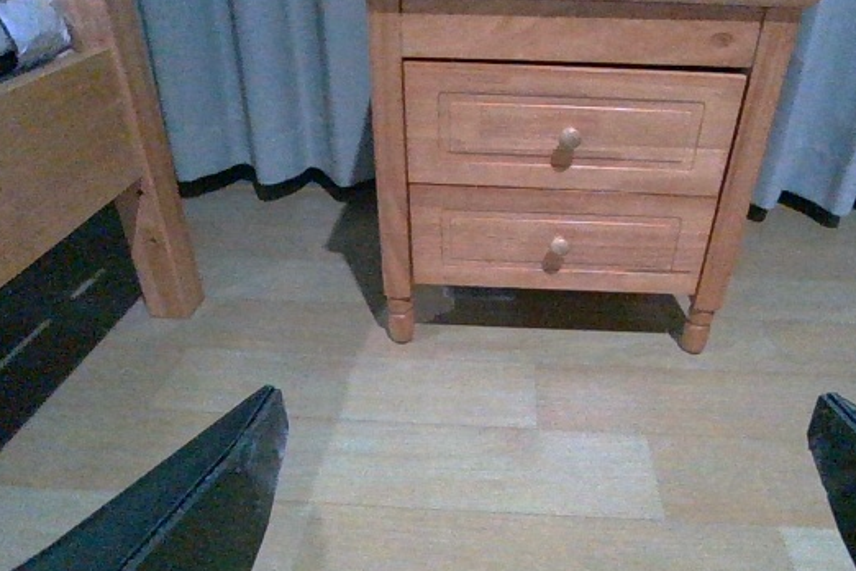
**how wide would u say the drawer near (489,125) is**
13.3 cm

